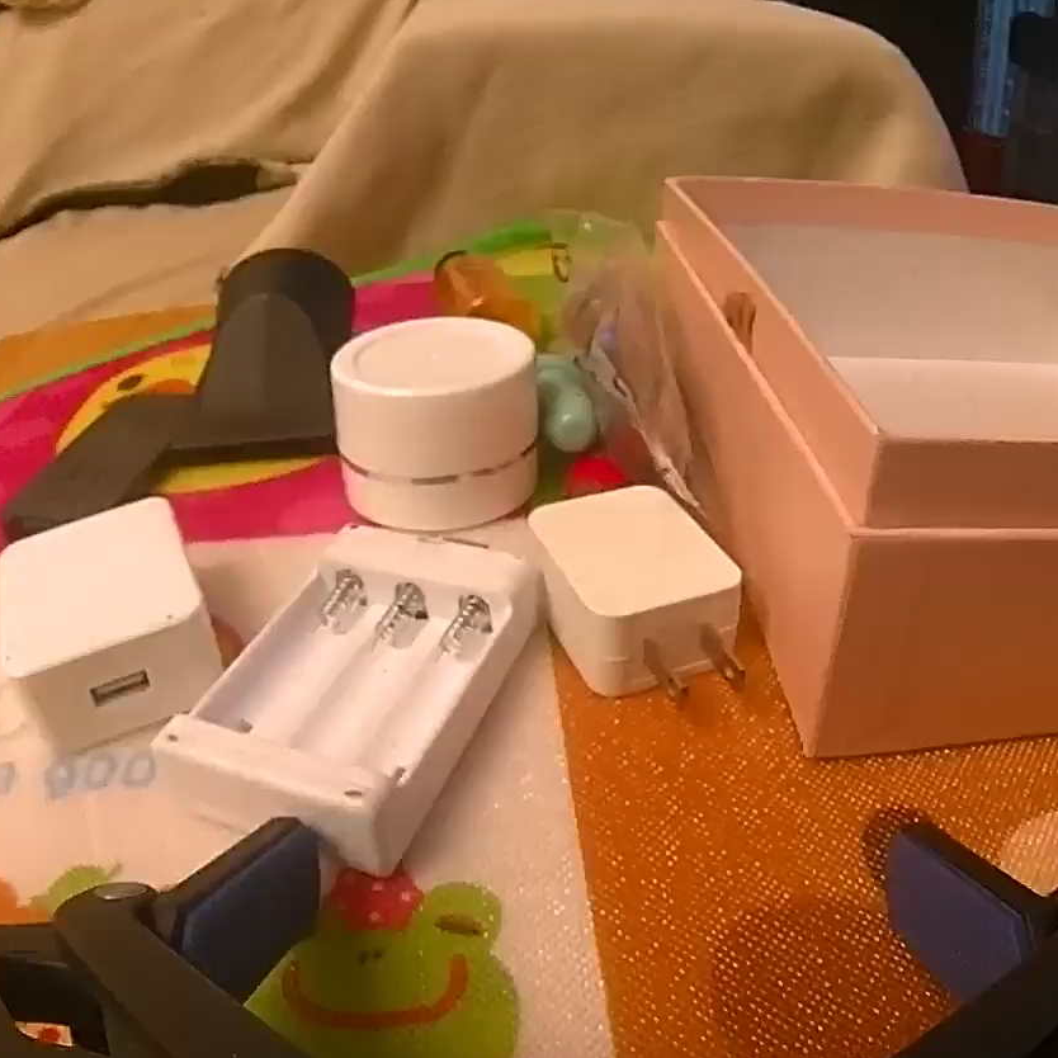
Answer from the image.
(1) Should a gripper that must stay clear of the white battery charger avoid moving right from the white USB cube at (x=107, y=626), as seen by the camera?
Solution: yes
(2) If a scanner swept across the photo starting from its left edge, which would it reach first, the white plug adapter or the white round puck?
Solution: the white round puck
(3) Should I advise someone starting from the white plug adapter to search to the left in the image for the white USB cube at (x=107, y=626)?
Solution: yes
